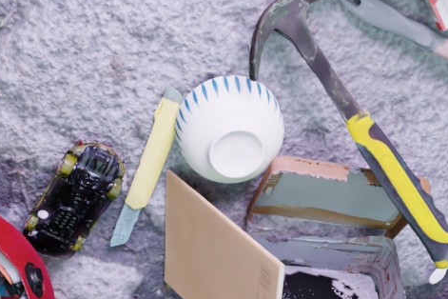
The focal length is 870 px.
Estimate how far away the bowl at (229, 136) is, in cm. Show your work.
Edge pixels: (175, 129), (284, 129)
Real size across the line of sight ≈ 11.3 cm
Size in pixels = 284 - 175 = 109 px
Distance from the camera = focal length × real size / size in pixels = 870 × 11.3 / 109 = 90.2 cm
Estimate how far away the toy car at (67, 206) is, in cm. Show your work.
Edge pixels: (107, 145), (44, 255)
Real size across the line of sight ≈ 13.7 cm
Size in pixels = √((107 - 44)² + (255 - 145)²) = 127 px
Distance from the camera = focal length × real size / size in pixels = 870 × 13.7 / 127 = 93.9 cm
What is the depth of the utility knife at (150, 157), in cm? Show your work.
Edge pixels: (176, 89), (121, 245)
Real size across the line of sight ≈ 18.0 cm
Size in pixels = √((176 - 121)² + (245 - 89)²) = 165 px
Distance from the camera = focal length × real size / size in pixels = 870 × 18.0 / 165 = 94.9 cm
